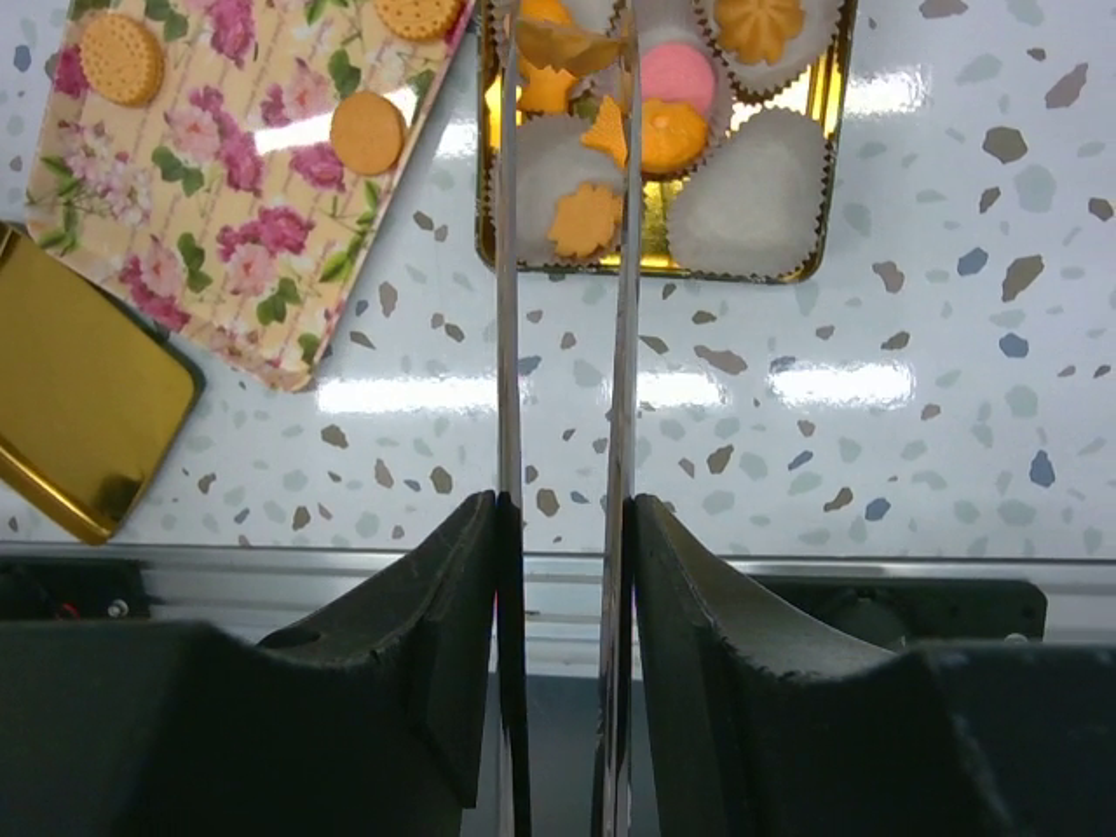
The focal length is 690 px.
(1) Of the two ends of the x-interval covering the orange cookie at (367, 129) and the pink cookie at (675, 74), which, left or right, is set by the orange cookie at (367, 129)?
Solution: left
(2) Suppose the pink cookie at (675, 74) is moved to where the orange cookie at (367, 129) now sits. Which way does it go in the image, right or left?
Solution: left
